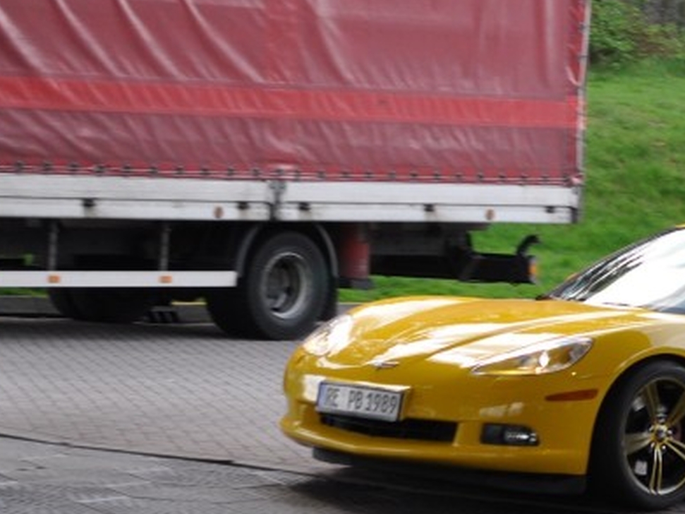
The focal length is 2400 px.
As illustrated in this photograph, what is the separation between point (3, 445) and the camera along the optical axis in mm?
12285

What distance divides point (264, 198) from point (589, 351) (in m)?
8.52

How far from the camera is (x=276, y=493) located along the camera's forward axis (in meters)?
10.9

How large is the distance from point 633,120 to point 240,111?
14111mm

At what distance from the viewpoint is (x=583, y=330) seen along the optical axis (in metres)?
10.6

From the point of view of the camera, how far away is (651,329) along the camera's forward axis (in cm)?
1064

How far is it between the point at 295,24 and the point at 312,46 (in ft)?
0.77

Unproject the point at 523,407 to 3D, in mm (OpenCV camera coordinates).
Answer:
(782, 647, 10325)

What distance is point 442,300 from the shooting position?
1177 centimetres

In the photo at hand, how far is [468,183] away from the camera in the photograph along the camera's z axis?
19.8m

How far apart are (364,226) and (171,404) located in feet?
18.9

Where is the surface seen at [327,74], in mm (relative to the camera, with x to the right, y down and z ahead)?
(-115, -1435, 18894)

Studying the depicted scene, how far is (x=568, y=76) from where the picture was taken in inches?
797

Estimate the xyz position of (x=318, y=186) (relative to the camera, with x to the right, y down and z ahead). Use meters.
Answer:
(-0.19, -0.56, 19.03)

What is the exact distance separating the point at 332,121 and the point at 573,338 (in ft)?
28.5

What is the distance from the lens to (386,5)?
1913 centimetres

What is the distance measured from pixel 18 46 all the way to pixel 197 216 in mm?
2006

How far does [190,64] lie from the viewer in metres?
18.3
